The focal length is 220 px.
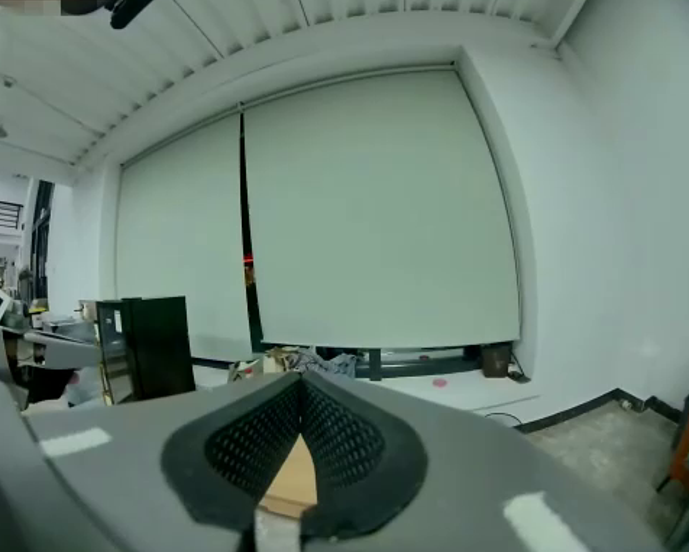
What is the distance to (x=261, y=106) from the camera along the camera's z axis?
55.28 inches

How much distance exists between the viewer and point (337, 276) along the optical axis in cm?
137.3

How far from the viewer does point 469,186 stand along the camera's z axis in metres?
1.234

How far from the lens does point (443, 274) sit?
127.8 cm

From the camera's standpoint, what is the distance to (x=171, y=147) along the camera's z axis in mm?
1511

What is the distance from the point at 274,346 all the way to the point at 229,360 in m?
0.375

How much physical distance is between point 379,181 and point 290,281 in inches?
34.15

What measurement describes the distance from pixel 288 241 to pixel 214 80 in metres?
1.495

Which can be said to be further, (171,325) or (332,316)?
(332,316)

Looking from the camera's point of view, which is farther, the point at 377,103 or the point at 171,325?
the point at 377,103

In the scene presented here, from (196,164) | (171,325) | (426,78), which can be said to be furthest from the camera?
(196,164)

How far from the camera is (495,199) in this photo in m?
1.211

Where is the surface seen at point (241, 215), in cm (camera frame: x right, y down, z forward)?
(-74.0, -44.2, 142.3)

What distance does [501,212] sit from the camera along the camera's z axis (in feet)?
3.967

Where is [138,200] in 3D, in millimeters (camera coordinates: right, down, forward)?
(-2115, -782, 1575)

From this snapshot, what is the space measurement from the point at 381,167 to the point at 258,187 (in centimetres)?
87.3

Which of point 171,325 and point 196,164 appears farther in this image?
point 196,164

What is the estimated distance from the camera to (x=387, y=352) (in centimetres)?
170.4

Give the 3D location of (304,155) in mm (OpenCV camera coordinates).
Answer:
(-254, -836, 1373)

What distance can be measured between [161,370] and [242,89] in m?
2.026

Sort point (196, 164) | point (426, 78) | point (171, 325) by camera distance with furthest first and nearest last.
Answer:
point (196, 164) → point (426, 78) → point (171, 325)

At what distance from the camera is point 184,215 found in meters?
1.484

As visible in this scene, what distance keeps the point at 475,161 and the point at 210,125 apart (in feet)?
6.919
